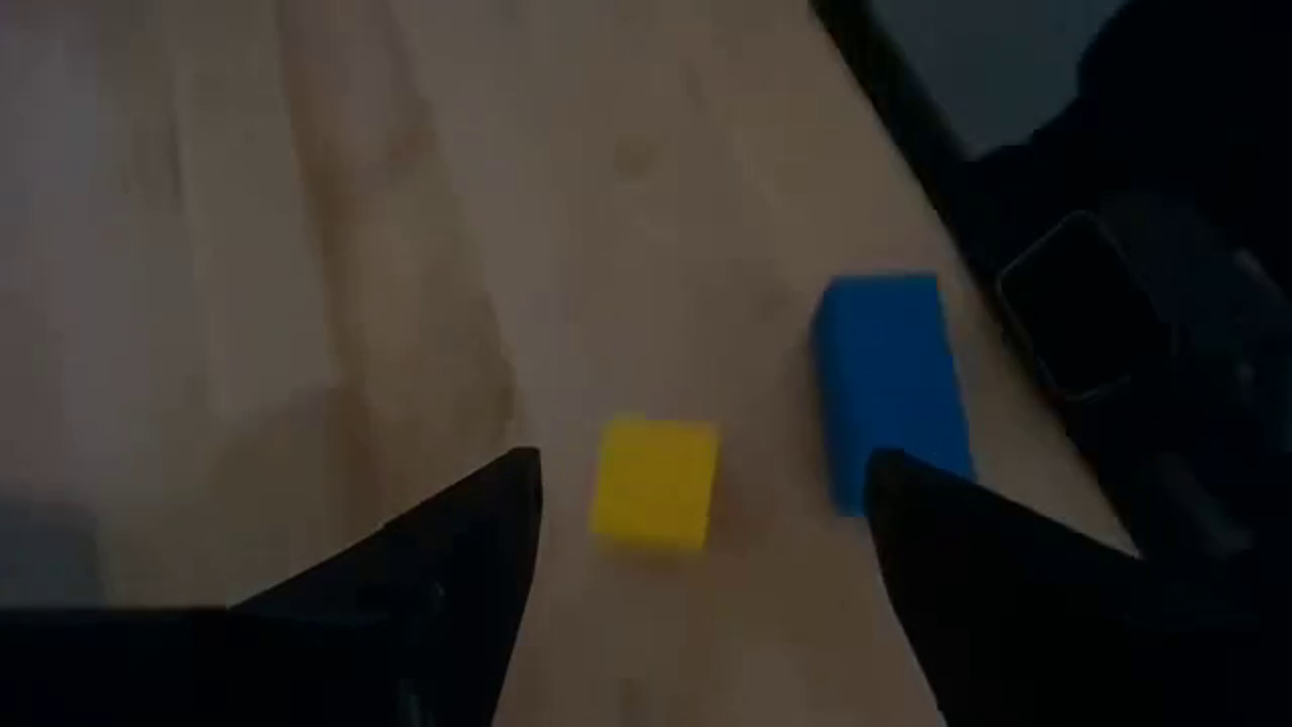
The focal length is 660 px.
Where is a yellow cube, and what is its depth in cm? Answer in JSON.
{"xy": [657, 485], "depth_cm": 16.2}
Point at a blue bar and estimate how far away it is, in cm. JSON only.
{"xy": [889, 384], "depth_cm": 16.9}
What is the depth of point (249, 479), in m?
0.198
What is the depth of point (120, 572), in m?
0.190
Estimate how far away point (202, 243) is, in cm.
22.8
